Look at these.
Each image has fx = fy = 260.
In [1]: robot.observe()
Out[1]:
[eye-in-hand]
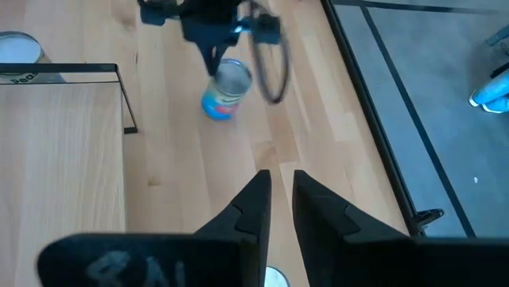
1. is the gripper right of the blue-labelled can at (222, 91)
Yep
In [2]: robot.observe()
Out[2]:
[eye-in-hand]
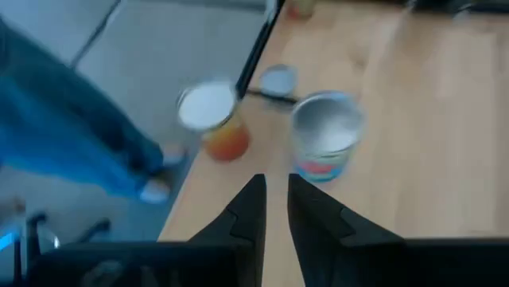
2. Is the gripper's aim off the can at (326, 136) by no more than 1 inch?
Nope
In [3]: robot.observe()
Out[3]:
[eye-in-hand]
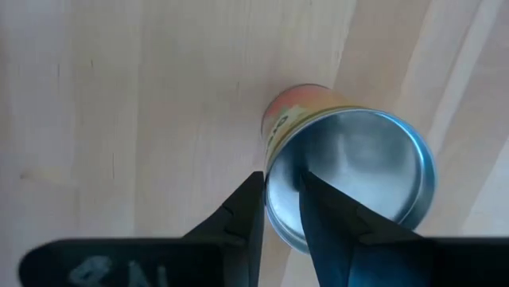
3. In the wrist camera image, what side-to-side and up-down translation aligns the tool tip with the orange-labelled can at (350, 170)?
1.4 inches to the right; 0.0 inches up
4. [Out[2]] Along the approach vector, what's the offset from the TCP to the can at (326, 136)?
5.5 inches
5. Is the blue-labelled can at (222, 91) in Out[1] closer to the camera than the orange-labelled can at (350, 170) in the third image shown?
Nope
